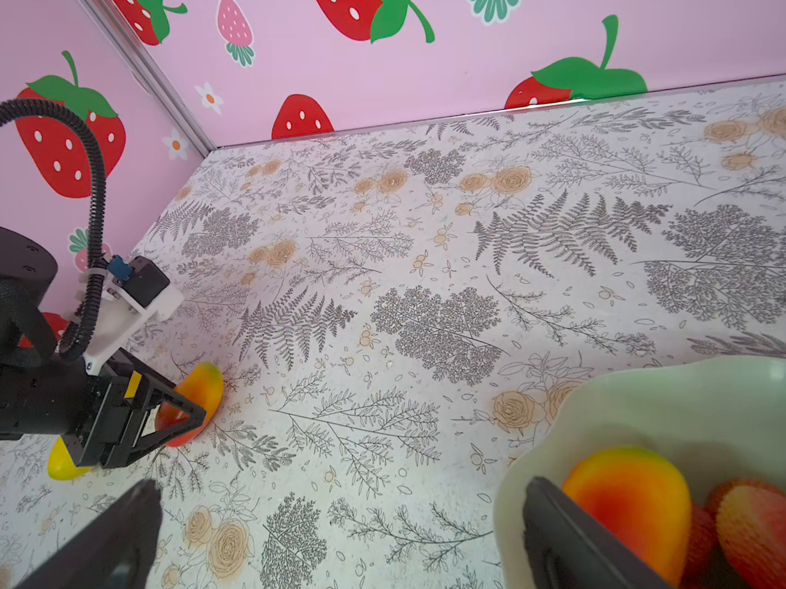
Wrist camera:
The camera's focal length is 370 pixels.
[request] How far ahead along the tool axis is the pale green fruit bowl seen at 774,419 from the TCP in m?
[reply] ~0.072 meters.
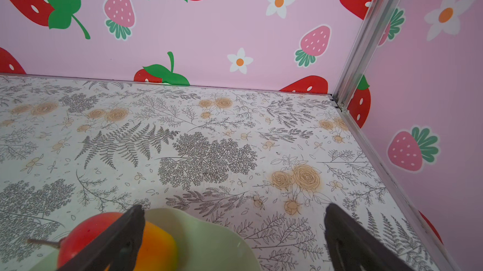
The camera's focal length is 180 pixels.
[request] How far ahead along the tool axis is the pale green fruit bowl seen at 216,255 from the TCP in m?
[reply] ~0.029 meters.
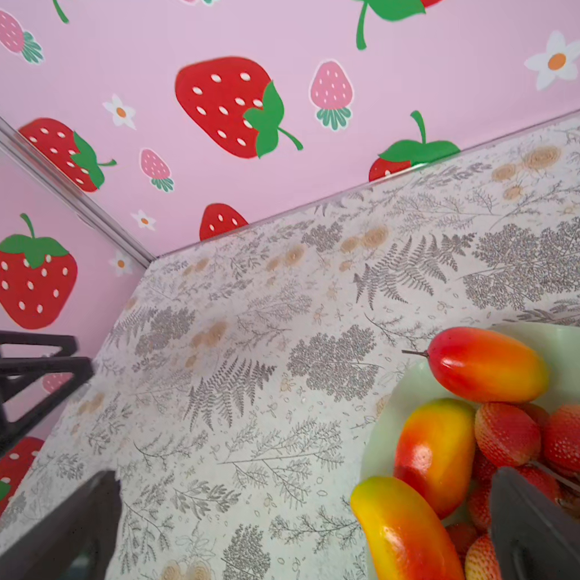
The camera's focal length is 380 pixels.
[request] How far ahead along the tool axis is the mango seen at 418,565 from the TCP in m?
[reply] ~0.055 meters.
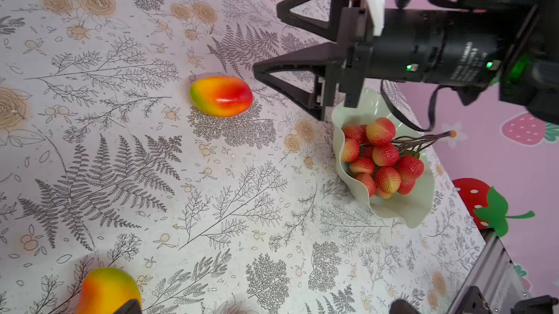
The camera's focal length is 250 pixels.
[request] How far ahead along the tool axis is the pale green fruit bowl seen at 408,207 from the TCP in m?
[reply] ~0.275 meters.
